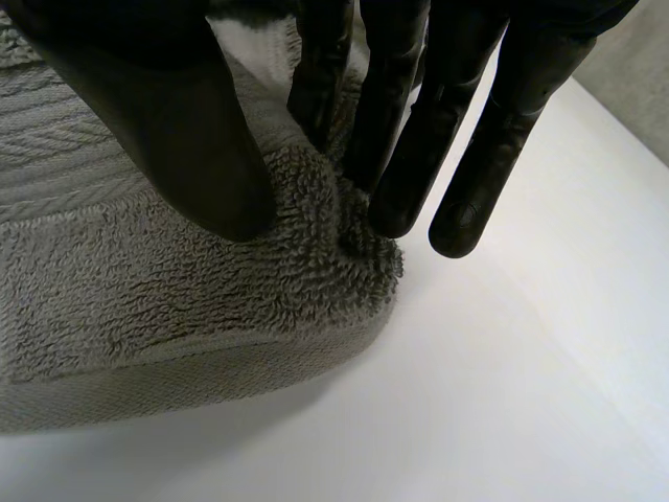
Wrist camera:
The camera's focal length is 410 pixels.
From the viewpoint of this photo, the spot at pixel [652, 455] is 237 mm away.
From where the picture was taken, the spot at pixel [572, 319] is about 276 mm away.
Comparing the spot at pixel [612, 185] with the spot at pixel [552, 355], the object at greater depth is the spot at pixel [612, 185].
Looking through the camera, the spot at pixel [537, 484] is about 201 mm away.
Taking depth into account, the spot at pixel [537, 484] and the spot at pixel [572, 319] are 119 mm apart.
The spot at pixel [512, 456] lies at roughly 204 mm from the camera.
